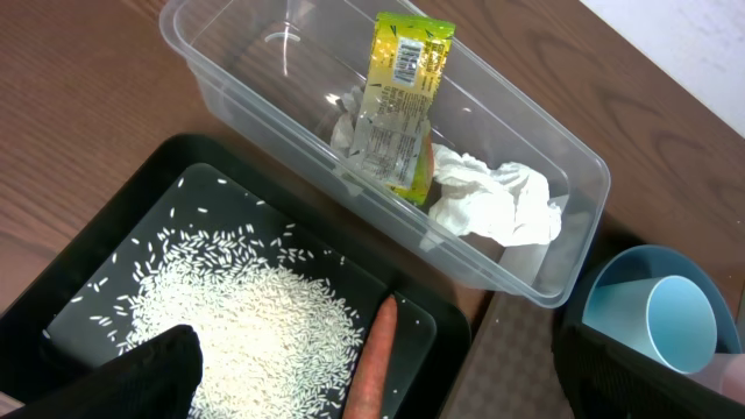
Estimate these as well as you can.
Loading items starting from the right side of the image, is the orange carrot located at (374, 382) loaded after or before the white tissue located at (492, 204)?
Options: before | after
after
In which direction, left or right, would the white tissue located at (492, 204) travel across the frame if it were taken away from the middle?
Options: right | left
right
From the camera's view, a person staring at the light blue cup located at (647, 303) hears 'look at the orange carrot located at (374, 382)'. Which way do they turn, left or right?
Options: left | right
left
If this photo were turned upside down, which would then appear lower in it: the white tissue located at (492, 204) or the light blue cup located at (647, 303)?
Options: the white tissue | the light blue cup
the white tissue
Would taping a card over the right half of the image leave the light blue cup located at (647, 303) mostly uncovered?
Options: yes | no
no
